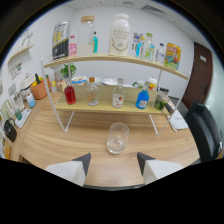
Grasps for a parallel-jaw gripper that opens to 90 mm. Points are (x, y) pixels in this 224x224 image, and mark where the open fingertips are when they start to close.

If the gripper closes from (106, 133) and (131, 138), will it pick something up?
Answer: Yes

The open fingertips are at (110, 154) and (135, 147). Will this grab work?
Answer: No

